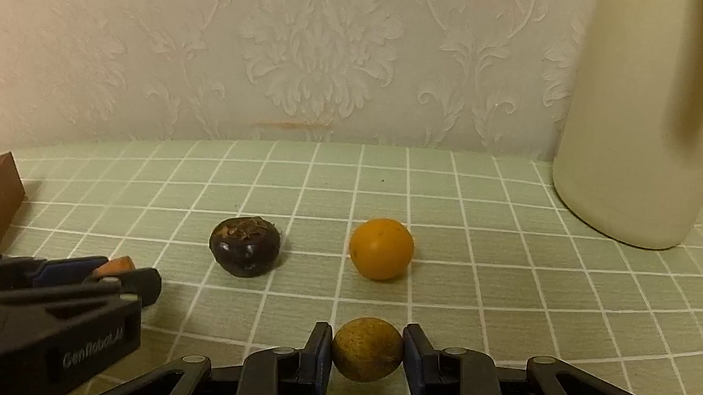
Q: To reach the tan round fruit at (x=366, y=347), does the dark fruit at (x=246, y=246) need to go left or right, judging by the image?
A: right
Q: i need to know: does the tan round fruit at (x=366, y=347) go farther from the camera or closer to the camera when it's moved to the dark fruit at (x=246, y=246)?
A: farther
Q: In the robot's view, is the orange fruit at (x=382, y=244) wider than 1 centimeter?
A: yes
